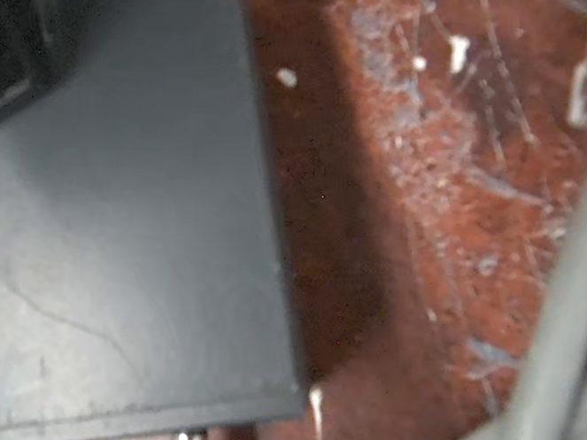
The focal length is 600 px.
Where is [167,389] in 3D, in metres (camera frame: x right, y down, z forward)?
(-0.016, 0.020, 0.073)

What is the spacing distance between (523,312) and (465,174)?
21 millimetres

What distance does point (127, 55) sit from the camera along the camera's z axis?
7.9 cm

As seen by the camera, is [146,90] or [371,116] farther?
[371,116]

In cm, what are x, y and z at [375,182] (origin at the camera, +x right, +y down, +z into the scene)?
(1.2, -0.5, 10.0)

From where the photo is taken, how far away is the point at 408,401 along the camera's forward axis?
96 millimetres

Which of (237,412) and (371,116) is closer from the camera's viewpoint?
(237,412)

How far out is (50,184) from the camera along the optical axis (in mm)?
78

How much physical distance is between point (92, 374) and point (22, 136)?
3.3cm

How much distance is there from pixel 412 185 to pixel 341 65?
21mm

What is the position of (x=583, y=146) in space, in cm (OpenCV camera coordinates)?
(4.0, -1.0, 9.8)

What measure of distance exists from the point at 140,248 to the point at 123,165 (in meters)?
0.011

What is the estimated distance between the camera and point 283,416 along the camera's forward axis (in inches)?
2.87

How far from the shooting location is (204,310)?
0.074m

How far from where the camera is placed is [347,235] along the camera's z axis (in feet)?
0.324

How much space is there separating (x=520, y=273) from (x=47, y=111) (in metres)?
0.072

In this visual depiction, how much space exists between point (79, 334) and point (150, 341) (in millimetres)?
10

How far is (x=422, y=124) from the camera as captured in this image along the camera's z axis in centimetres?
10.0

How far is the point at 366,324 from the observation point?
0.320 ft

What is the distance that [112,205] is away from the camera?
77 millimetres

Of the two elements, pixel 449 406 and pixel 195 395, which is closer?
pixel 195 395
